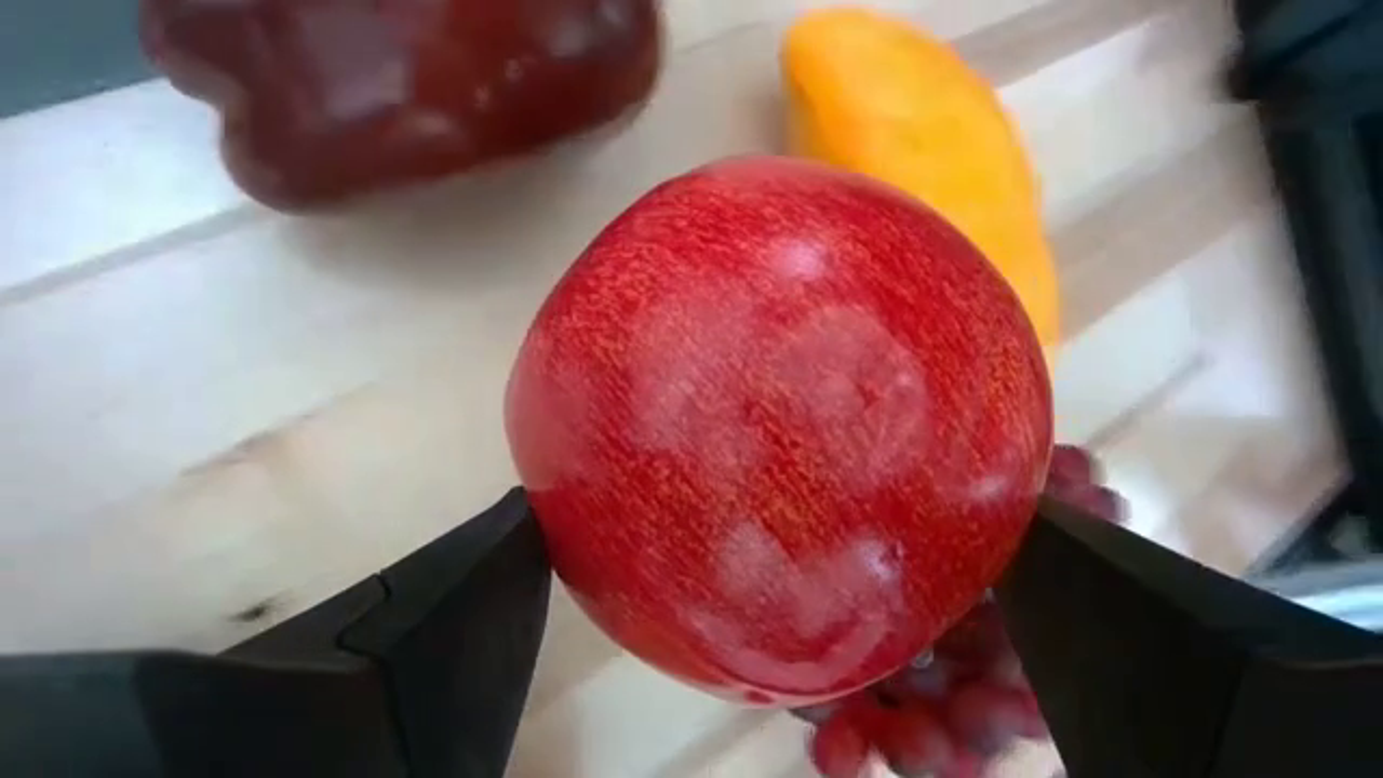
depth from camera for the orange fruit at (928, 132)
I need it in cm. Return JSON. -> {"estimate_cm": 16.3}
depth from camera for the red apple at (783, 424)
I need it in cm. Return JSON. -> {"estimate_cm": 8.1}
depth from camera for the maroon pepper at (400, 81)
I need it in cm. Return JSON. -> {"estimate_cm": 10.3}
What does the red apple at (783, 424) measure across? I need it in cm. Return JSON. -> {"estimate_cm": 6.9}
